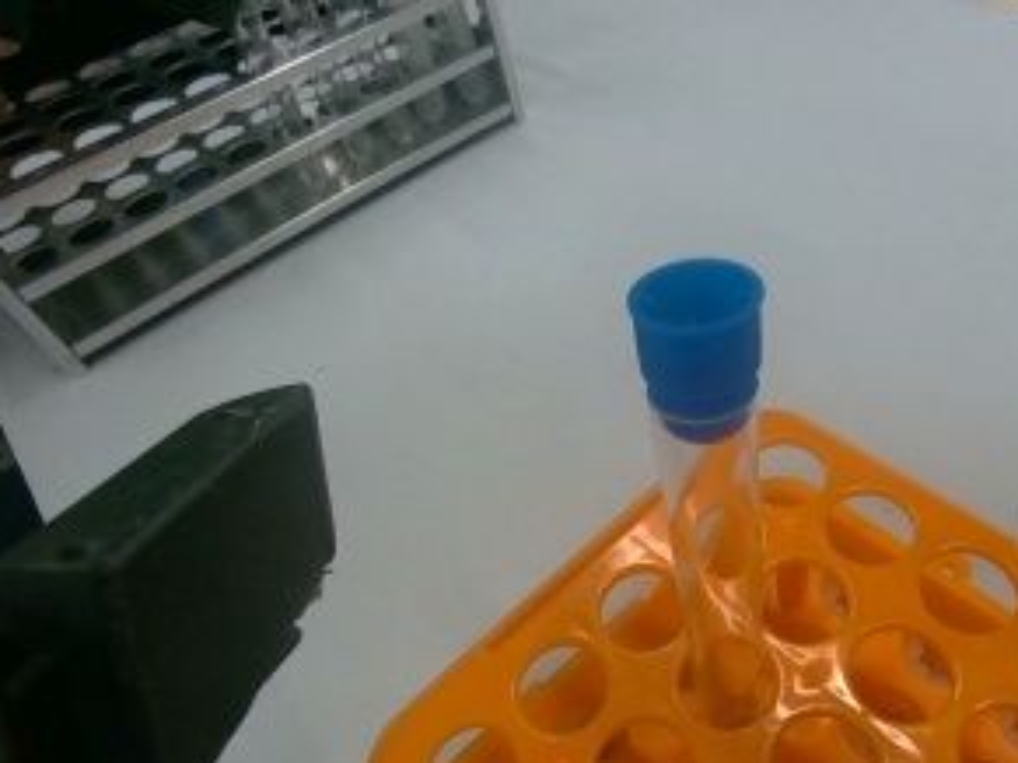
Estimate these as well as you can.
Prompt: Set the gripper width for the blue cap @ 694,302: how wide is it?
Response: 0.014 m.

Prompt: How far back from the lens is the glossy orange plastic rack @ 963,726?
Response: 0.131 m.

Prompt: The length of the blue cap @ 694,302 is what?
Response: 0.020 m.

